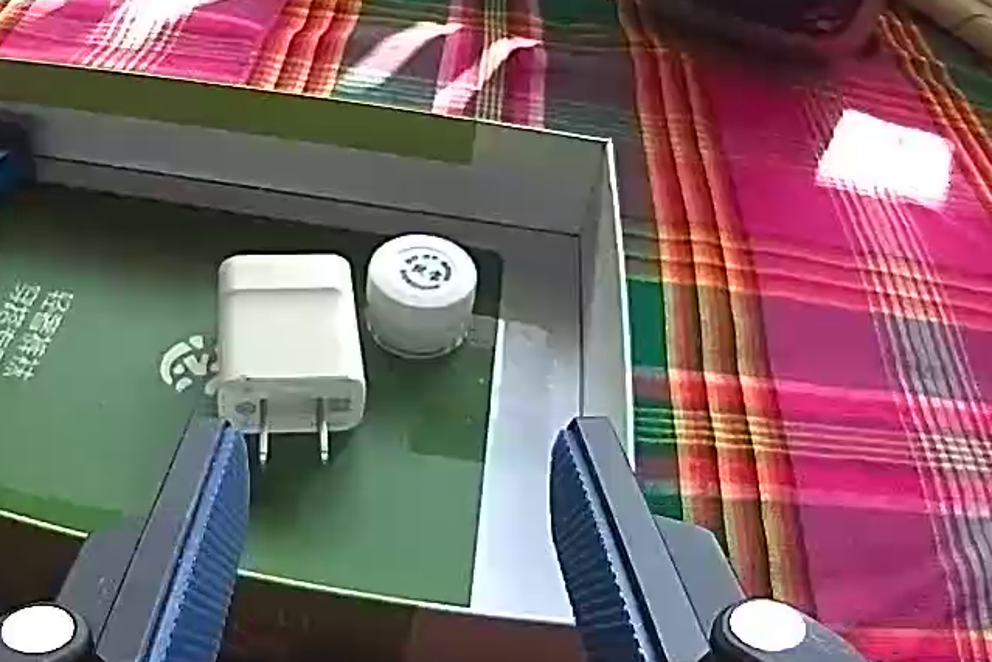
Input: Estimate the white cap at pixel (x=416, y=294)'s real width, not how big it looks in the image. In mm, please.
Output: The span of the white cap at pixel (x=416, y=294) from edge to edge is 26mm.
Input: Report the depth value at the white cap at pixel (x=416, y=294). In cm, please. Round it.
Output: The distance from the camera to the white cap at pixel (x=416, y=294) is 23cm.
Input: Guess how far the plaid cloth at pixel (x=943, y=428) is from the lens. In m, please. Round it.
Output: The z-distance from the camera to the plaid cloth at pixel (x=943, y=428) is 0.23m.
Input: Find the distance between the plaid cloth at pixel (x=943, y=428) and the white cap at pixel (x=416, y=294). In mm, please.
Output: The real-world distance between the plaid cloth at pixel (x=943, y=428) and the white cap at pixel (x=416, y=294) is approximately 155mm.
